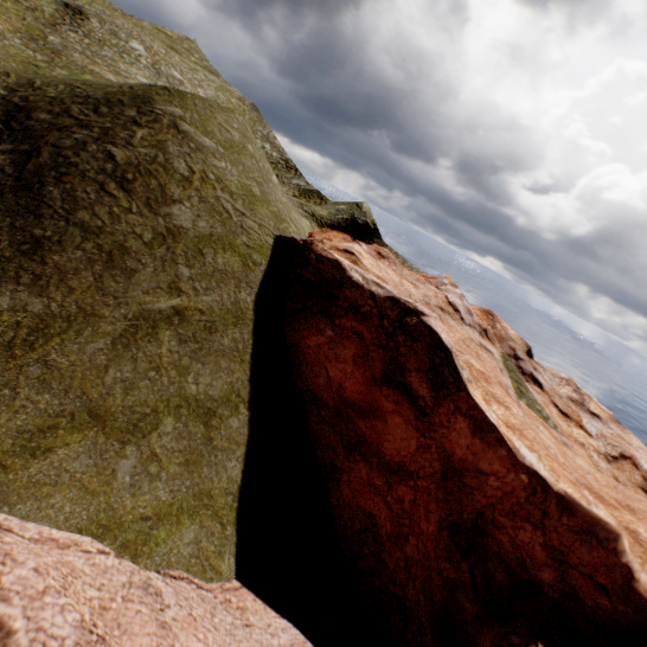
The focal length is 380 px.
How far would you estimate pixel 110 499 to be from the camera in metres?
11.9

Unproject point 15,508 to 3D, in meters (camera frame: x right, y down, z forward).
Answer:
(-8.18, 4.91, 10.43)

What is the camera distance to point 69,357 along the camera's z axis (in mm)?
12817

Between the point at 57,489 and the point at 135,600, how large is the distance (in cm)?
374

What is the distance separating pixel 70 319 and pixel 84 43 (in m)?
36.8

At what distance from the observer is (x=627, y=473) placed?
2990 centimetres

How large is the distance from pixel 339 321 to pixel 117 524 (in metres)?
11.6

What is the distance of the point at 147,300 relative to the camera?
1512 centimetres

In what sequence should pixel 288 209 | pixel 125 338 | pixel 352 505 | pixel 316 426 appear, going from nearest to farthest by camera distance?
pixel 125 338 < pixel 352 505 < pixel 316 426 < pixel 288 209

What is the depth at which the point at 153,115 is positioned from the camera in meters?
19.0

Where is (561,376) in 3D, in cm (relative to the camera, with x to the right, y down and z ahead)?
(2154, 468, 3445)

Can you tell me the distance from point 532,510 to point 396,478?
572 centimetres

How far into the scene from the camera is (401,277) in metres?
26.0

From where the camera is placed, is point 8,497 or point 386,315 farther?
point 386,315

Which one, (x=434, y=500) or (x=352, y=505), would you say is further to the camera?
(x=352, y=505)

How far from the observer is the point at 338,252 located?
21.6 metres

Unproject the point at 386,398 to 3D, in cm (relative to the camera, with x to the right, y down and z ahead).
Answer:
(289, 336, 1735)

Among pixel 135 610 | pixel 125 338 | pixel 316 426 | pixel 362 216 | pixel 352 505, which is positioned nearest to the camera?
pixel 135 610

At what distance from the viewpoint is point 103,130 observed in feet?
56.9

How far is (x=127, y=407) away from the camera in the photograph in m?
13.3

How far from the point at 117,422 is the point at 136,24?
68573mm

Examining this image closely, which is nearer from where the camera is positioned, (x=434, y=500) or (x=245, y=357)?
(x=434, y=500)

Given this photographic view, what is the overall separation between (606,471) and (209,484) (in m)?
30.1
